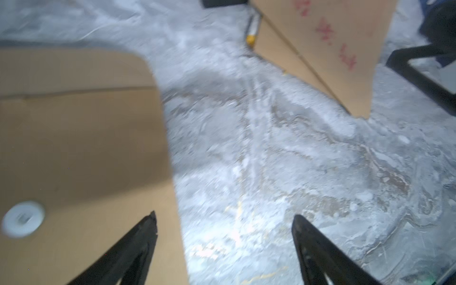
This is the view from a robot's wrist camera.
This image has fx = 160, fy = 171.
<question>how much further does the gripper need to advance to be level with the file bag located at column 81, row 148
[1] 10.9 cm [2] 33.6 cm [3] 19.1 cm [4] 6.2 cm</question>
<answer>[4]</answer>
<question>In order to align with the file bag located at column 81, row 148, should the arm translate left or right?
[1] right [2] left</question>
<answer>[2]</answer>
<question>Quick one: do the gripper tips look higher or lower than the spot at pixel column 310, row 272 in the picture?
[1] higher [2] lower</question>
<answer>[1]</answer>
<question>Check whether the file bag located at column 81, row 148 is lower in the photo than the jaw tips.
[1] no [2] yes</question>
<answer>[1]</answer>
